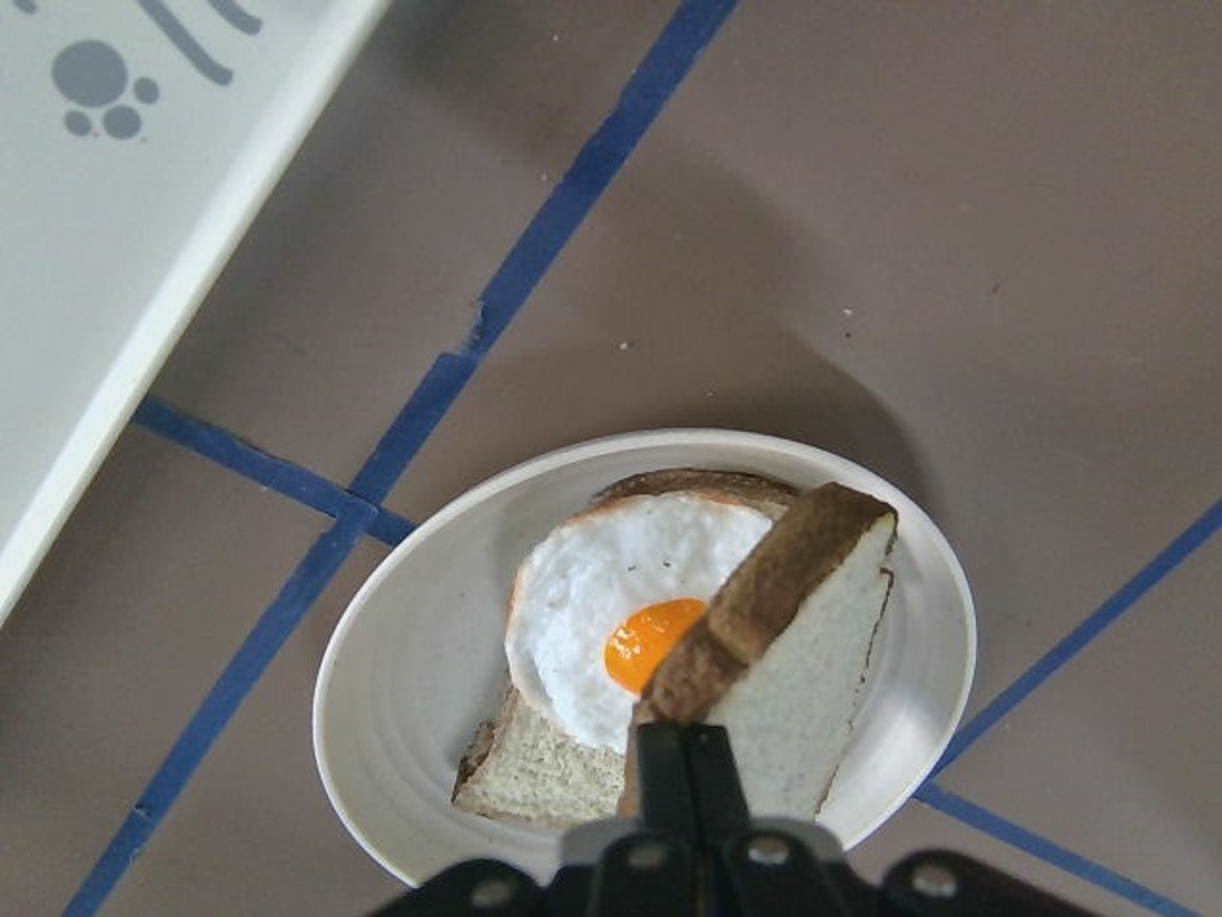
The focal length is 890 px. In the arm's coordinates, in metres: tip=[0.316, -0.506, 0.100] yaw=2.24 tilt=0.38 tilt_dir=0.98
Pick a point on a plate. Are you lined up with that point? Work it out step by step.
Plate: pixel (413, 663)
Where the gripper would land: (621, 539)
Error right in the image ≈ -0.060 m
Error up in the image ≈ -0.047 m
Image right, in the arm's axes = (cos(yaw), sin(yaw)) = (cos(2.24), sin(2.24)) = (-0.620, 0.784)
Image up, in the arm's axes = (-sin(yaw), cos(yaw)) = (-0.784, -0.620)
Move = error right × image right + error up × image up = -0.060 × (-0.620, 0.784) + (-0.047) × (-0.784, -0.620) = (0.074, -0.018) m
New position = tip + move = (0.316, -0.506) + (0.074, -0.018) = (0.390, -0.524) m
Distance to move = √(0.074² + (-0.018)²) = 0.076 m
Lined up (within 0.02 m)? 0.076 ≥ 0.02, so no
